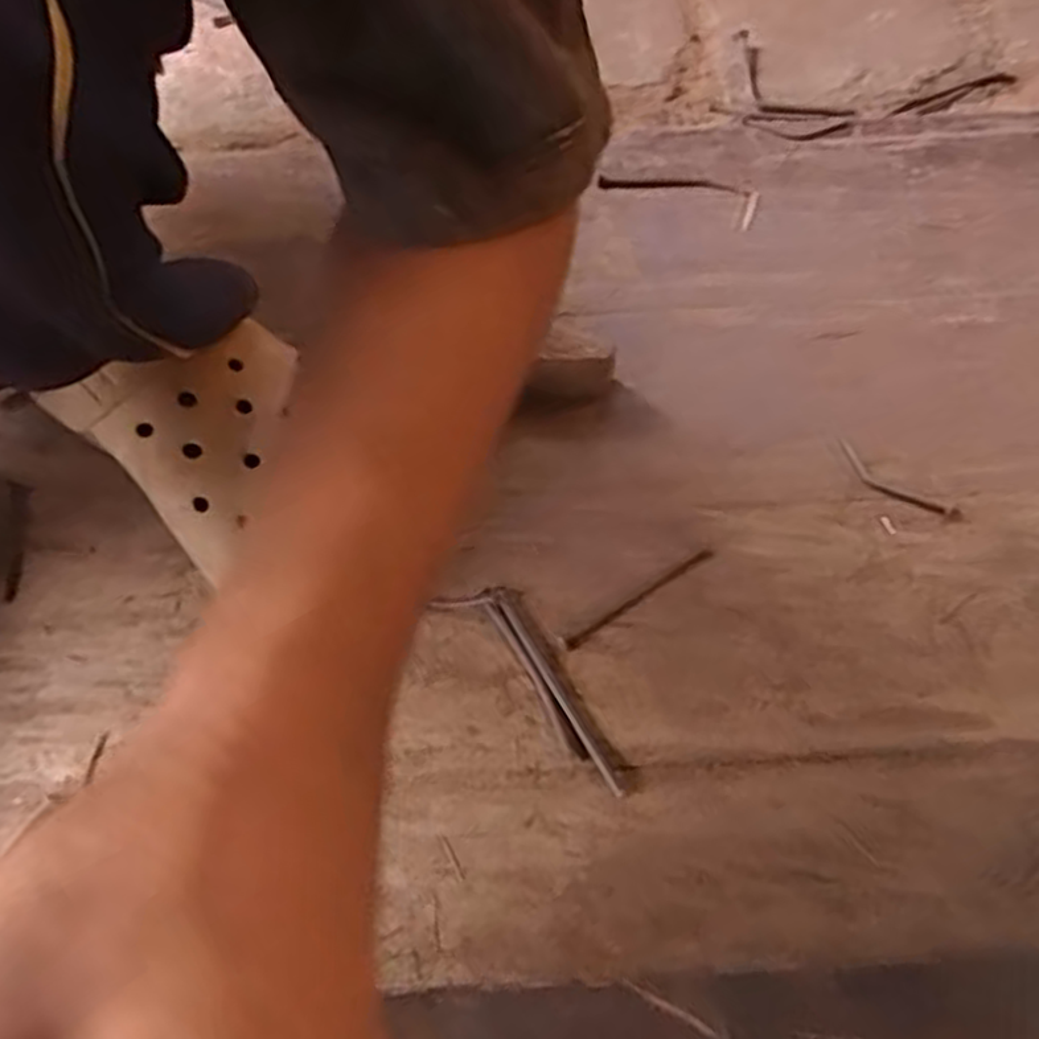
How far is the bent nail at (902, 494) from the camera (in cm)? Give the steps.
Opposite edges: (839, 447), (961, 518)
Physical span: about 7.4 cm
Span in the image = sqrt((961 - 839)^2 + (518 - 447)^2) = 141 px
Focal length: about 940 px
Distance from the camera = focal length * physical span / span in the image = 940 * 7.4 / 141 = 49.3 cm
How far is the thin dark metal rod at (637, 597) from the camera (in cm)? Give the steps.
Opposite edges: (559, 645), (714, 553)
Physical span: about 9.0 cm
Span in the image = sqrt((714 - 559)^2 + (645 - 553)^2) = 180 px
Distance from the camera = focal length * physical span / span in the image = 940 * 9.0 / 180 = 47.0 cm
